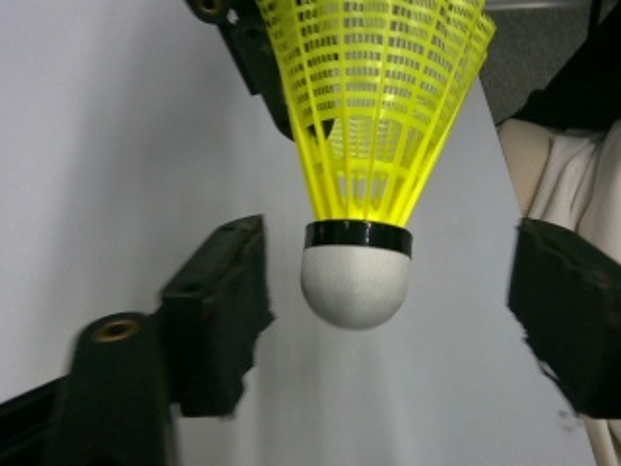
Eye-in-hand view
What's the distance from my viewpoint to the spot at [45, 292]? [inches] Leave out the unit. 8.9
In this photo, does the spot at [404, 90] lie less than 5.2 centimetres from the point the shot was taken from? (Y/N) N.
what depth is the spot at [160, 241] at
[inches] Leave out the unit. 9.1
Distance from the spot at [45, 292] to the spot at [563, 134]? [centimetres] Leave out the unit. 36.9
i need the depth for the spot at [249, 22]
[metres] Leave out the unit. 0.115
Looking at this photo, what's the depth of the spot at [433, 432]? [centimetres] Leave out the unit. 18.0
